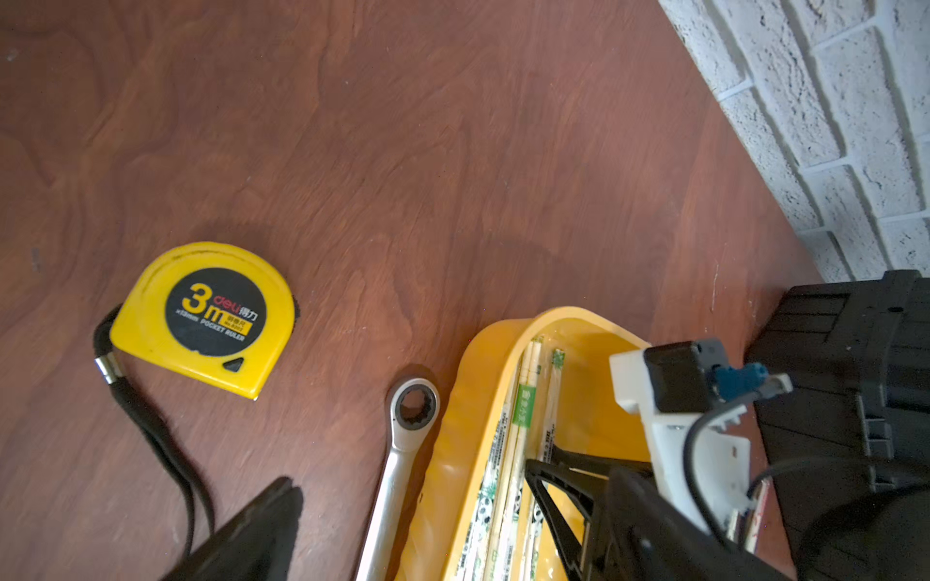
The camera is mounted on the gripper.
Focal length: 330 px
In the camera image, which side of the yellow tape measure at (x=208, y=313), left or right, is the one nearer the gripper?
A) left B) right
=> B
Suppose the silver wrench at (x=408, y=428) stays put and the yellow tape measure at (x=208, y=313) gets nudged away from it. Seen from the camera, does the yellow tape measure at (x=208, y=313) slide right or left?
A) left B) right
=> A
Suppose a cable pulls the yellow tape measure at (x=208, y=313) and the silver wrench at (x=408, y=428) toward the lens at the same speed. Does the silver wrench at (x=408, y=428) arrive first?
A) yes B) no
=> B
